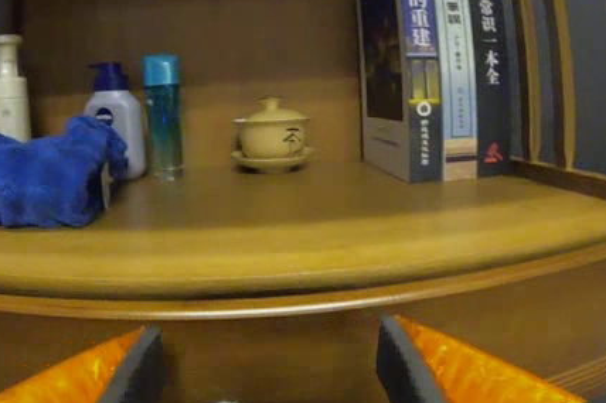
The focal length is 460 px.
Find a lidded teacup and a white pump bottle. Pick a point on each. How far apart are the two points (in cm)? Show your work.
Lidded teacup: at (272, 132), depth ≈ 47.0 cm
White pump bottle: at (7, 86), depth ≈ 44.6 cm
Difference across the image ≈ 29.4 cm
Depth difference = 47.0 − 44.6 = 2.4 cm
Straight-line distance = √(difference across the image² + depth difference²) = √(29.4² + 2.4²) = 29.5 cm
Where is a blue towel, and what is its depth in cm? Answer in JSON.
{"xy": [2, 178], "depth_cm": 26.5}
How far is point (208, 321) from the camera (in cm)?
18.2
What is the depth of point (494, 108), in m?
0.385
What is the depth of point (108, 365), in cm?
12.2
